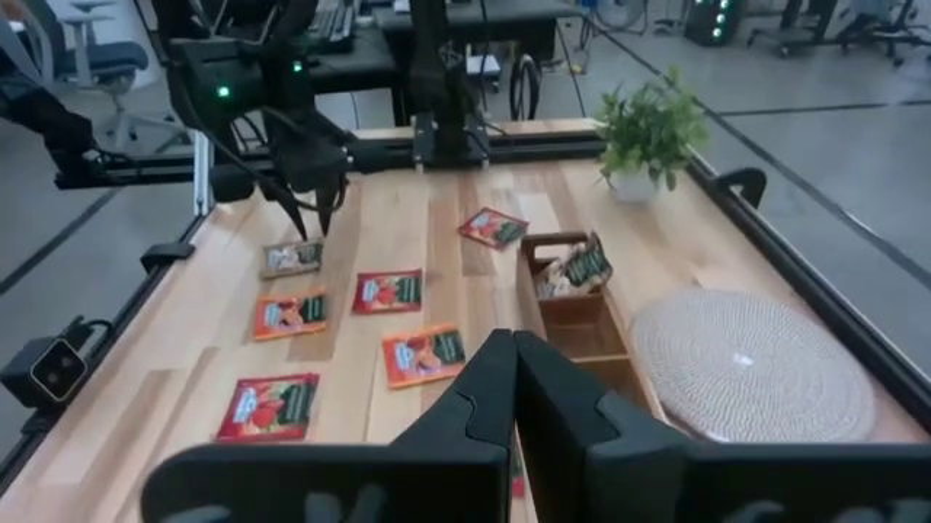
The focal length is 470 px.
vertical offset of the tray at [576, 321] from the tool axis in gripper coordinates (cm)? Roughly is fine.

Move the gripper 16 cm down.

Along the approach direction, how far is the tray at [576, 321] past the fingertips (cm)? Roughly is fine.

Estimated 32 cm.

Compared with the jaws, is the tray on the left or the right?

The answer is right.

